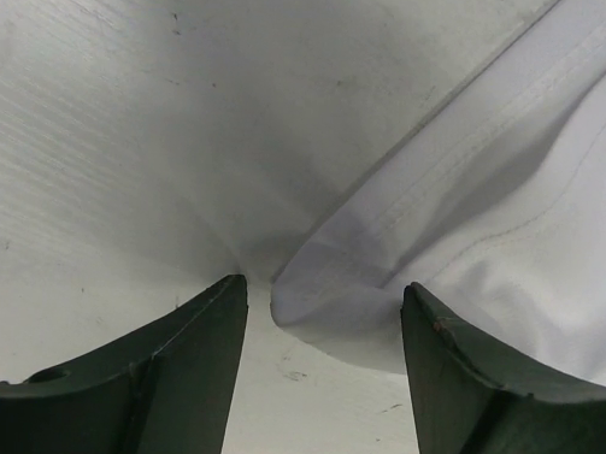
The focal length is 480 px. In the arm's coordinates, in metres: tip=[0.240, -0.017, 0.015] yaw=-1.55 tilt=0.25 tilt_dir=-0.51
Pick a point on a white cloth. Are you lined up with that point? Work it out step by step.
White cloth: pixel (556, 205)
Where the gripper would land: (321, 280)
Error right in the image ≈ 0.072 m
Error up in the image ≈ 0.024 m
Image right, in the arm's axes = (cos(yaw), sin(yaw)) = (cos(-1.55), sin(-1.55)) = (0.021, -1.000)
Image up, in the arm's axes = (-sin(yaw), cos(yaw)) = (1.000, 0.021)
Move = error right * image right + error up * image up = 0.072 * (0.021, -1.000) + 0.024 * (1.000, 0.021) = (0.026, -0.071) m
Goal = tip + move = (0.240, -0.017) + (0.026, -0.071) = (0.266, -0.088) m
Length of the move = sqrt(0.026^2 + (-0.071)^2) = 0.076 m
Lined up (within 0.02 m)? 0.076 >= 0.02, so no
